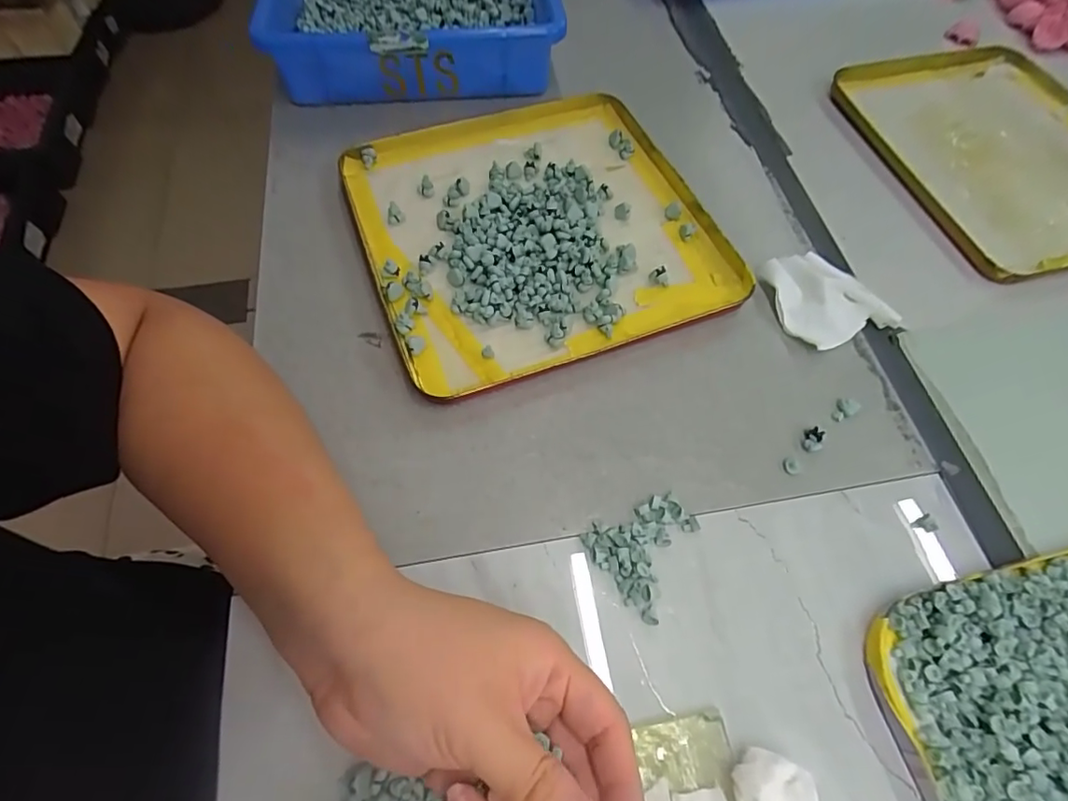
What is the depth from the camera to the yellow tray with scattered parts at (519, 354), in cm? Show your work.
Edge pixels: (376, 292), (691, 188)
Actual span across the line of sight ≈ 24.3 cm
Apparent span = sqrt((691 - 376)^2 + (292 - 188)^2) = 332 px
Focal length ≈ 540 px
Distance = focal length * actual span / apparent span = 540 * 24.3 / 332 = 39.5 cm
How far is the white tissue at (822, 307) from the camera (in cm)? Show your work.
Edge pixels: (772, 258), (884, 327)
Actual span across the line of sight ≈ 9.1 cm
Apparent span = sqrt((884 - 772)^2 + (327 - 258)^2) = 132 px
Distance = focal length * actual span / apparent span = 540 * 9.1 / 132 = 37.2 cm
